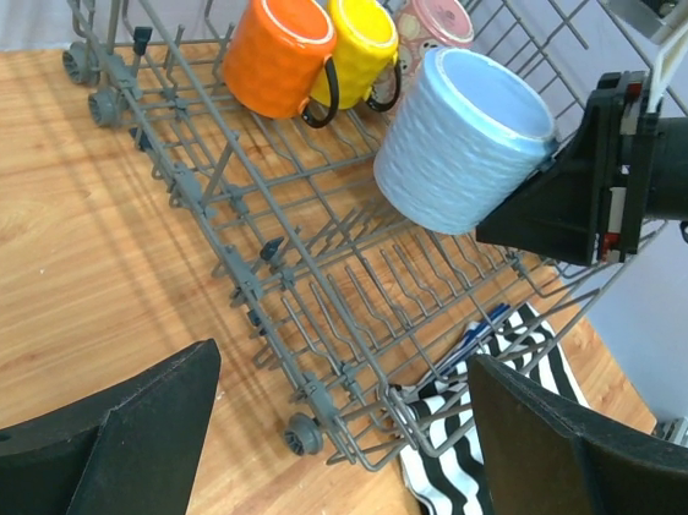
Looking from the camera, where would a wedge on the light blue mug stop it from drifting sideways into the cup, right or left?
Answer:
left
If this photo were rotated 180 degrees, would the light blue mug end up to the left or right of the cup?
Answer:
left
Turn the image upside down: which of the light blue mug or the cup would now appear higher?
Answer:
the light blue mug
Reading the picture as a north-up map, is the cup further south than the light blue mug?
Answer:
no
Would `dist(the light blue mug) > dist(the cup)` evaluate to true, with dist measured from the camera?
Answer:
no
